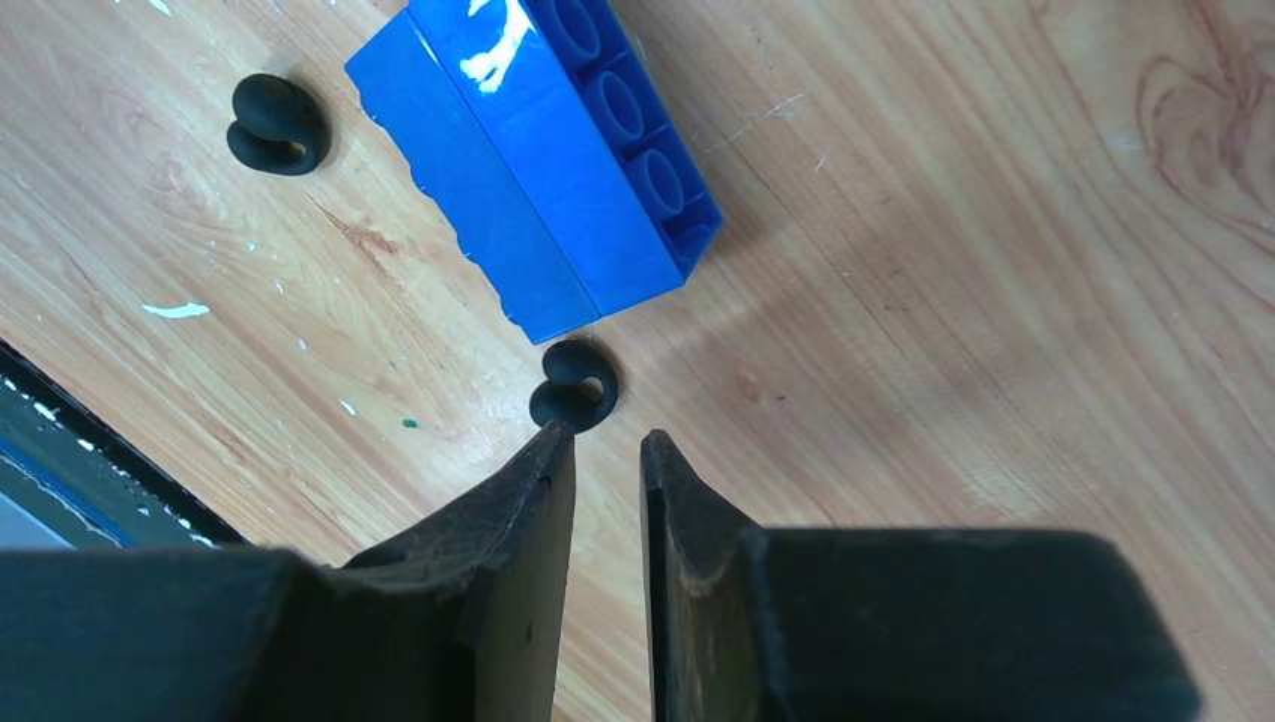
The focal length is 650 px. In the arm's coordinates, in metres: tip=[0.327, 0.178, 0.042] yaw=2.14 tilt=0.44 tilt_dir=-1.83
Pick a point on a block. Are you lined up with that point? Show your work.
Block: pixel (507, 89)
Where the gripper would land: (641, 371)
Offset right in the picture ~ -0.012 m
Offset up in the picture ~ 0.075 m
Picture right, in the arm's axes = (cos(yaw), sin(yaw)) = (cos(2.14), sin(2.14)) = (-0.539, 0.842)
Picture up, in the arm's axes = (-sin(yaw), cos(yaw)) = (-0.842, -0.539)
Move = offset right * picture right + offset up * picture up = -0.012 * (-0.539, 0.842) + 0.075 * (-0.842, -0.539) = (-0.057, -0.051) m
Target = tip + move = (0.327, 0.178) + (-0.057, -0.051) = (0.270, 0.127) m
Length of the move = sqrt((-0.057)**2 + (-0.051)**2) = 0.076 m
Lined up (within 0.02 m)? 0.076 >= 0.02, so no
